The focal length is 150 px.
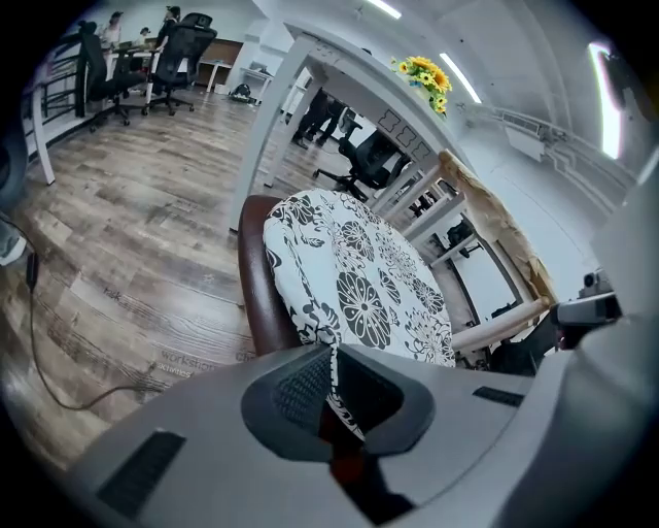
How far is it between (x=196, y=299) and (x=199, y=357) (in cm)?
19.0

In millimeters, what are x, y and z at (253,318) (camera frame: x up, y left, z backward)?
(-53, 78, -141)

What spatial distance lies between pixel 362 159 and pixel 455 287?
8.070 ft

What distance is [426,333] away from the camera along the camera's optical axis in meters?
0.26

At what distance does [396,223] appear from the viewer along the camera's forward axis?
1.98 m

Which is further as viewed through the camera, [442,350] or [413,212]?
[413,212]

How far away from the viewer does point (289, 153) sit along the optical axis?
4.864 ft

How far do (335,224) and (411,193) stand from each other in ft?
0.78

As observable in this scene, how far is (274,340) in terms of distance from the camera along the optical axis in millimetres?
135

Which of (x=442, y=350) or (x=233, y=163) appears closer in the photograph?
(x=442, y=350)

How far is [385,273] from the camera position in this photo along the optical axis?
274mm

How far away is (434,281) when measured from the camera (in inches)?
13.85

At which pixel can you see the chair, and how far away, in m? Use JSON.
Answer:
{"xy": [255, 291], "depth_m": 0.149}

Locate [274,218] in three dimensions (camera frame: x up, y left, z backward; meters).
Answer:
(0.047, 0.058, -0.147)

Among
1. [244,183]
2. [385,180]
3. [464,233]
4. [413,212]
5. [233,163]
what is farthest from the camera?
[413,212]

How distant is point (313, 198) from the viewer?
0.20 m

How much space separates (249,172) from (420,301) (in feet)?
2.01

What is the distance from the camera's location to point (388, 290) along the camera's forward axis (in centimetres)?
25.3
